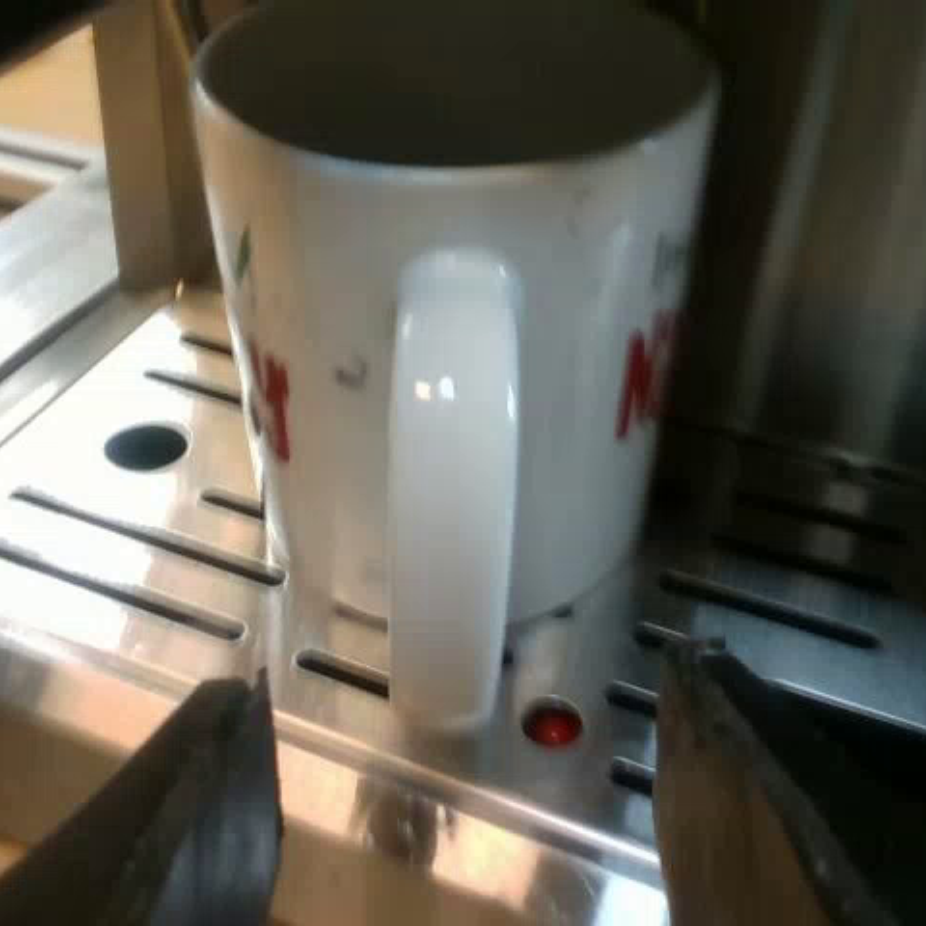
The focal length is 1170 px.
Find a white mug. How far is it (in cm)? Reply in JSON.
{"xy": [452, 184], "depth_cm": 16.4}
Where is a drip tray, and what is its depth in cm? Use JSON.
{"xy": [91, 577], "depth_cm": 24.0}
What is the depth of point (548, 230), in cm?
17.1
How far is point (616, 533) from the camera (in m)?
0.23
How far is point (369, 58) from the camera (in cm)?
20.4
